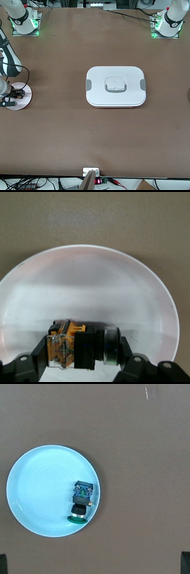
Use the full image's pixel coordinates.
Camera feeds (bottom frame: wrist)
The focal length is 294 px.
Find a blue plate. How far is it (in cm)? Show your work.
Pixel: (33, 497)
Edges: (6, 491), (100, 491)
Size in the image = 100 - 6 = 94 px
Real size ≈ 18.5 cm
Depth = focal length × real size / size in the image = 294 × 18.5 / 94 = 57.9 cm
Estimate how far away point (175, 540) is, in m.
0.597
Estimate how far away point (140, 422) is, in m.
0.577
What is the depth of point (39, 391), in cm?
57.5
